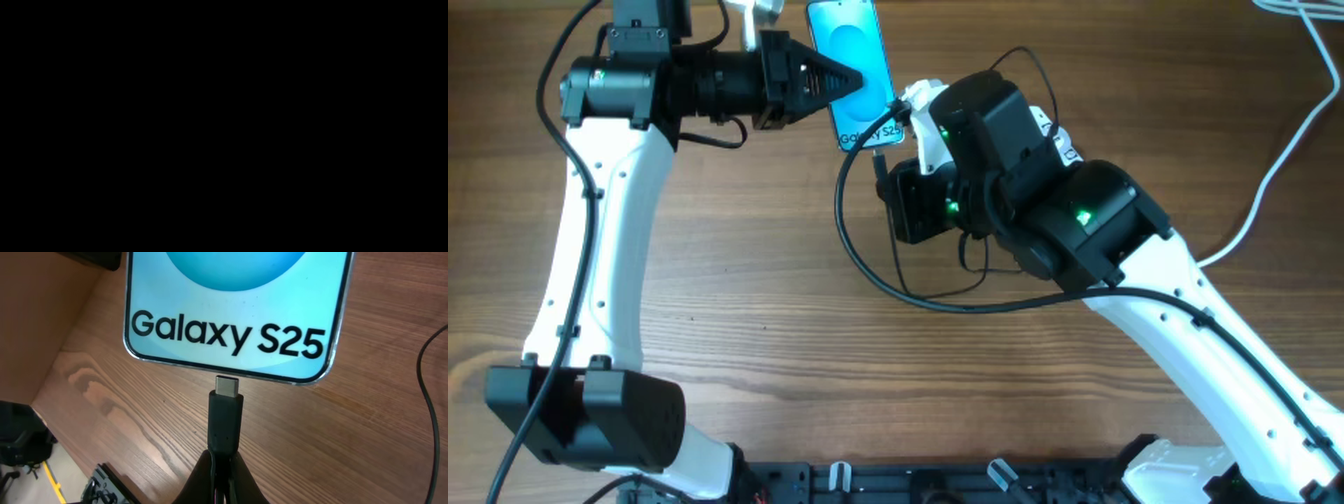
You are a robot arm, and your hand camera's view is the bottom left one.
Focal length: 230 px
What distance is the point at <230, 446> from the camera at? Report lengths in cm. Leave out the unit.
8
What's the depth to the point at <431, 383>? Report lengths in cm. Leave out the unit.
31
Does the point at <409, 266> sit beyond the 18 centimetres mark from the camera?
yes
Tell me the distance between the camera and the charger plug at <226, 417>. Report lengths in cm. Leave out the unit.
8
